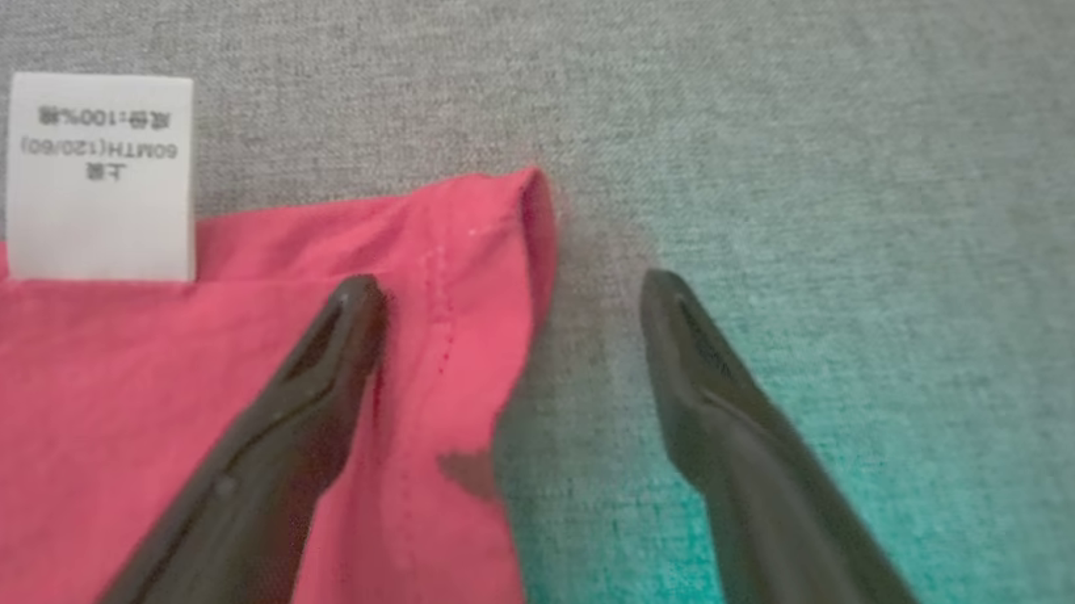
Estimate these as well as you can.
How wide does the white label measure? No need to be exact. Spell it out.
Three centimetres
